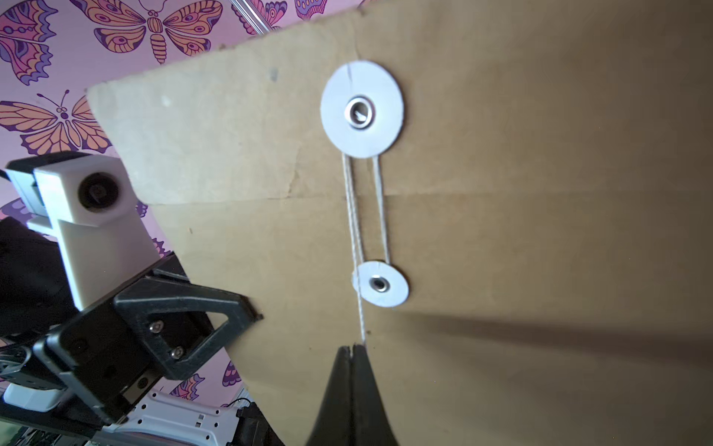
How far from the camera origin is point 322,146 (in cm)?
8.2

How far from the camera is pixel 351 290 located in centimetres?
10.7

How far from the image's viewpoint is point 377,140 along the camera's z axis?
0.242ft

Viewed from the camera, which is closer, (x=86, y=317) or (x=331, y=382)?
(x=331, y=382)

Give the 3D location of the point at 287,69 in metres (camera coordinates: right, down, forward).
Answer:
(-0.019, -0.041, 0.075)

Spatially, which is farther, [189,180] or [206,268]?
[206,268]

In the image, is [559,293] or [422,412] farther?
[422,412]

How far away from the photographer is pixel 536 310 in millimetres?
82

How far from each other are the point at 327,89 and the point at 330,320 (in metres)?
0.10

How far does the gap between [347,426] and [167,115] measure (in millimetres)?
115

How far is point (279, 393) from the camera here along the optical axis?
18.2 centimetres

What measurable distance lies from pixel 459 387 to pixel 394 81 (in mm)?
122

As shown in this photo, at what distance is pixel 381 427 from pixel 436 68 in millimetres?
83

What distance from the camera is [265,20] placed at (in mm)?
725

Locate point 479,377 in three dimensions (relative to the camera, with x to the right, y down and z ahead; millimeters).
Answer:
(55, 63, 106)

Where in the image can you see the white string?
(356, 239)

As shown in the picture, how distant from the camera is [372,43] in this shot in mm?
64

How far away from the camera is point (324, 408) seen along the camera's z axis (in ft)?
0.22
